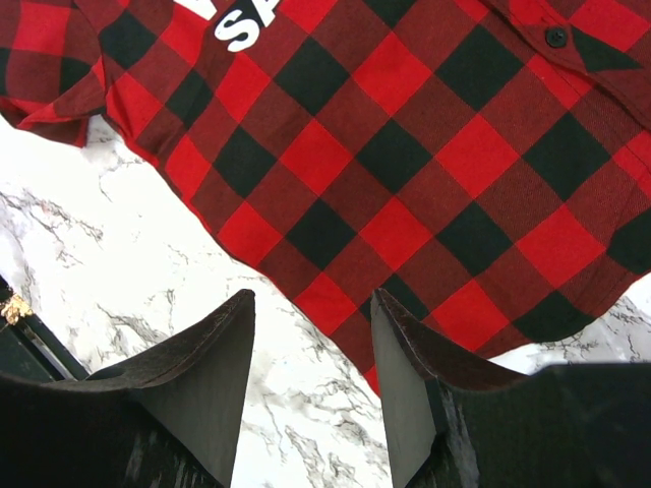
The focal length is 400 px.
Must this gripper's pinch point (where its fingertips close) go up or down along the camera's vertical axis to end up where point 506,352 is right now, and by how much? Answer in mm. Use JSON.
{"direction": "down", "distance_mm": 54}

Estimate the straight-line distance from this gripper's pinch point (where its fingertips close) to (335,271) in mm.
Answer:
148

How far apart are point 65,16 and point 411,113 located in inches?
11.18

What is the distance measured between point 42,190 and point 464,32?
383 mm

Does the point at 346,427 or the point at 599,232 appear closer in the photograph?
the point at 599,232

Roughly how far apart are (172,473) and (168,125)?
30.2 cm

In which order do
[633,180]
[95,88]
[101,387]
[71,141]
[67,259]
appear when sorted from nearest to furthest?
1. [101,387]
2. [633,180]
3. [95,88]
4. [71,141]
5. [67,259]

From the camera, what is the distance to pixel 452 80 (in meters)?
0.265

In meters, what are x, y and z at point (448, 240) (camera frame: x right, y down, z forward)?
(0.083, -0.004, 0.277)

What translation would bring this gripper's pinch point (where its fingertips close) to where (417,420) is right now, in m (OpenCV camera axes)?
(0.023, 0.013, -0.075)

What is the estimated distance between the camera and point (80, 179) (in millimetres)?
356

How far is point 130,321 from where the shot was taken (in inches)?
14.08

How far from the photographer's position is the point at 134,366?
0.079m

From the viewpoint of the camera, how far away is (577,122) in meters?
0.250

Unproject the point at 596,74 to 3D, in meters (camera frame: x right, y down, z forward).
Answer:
(0.163, -0.104, 0.240)

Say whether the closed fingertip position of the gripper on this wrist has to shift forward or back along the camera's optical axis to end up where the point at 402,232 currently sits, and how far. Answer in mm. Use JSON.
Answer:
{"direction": "forward", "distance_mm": 135}

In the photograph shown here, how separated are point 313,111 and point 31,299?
1.099 ft

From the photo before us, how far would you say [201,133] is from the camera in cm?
29.9

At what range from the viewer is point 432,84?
0.269 m

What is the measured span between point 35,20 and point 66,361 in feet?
0.983

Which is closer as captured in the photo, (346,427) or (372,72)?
(372,72)

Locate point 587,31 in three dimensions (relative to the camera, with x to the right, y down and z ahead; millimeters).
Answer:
(160, -133, 244)

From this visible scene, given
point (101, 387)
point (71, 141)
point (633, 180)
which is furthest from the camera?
point (71, 141)

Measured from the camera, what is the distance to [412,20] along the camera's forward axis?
0.262m

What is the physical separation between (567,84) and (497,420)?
271mm

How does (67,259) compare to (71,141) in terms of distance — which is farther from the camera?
(67,259)

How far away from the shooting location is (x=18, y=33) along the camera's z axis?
317 millimetres
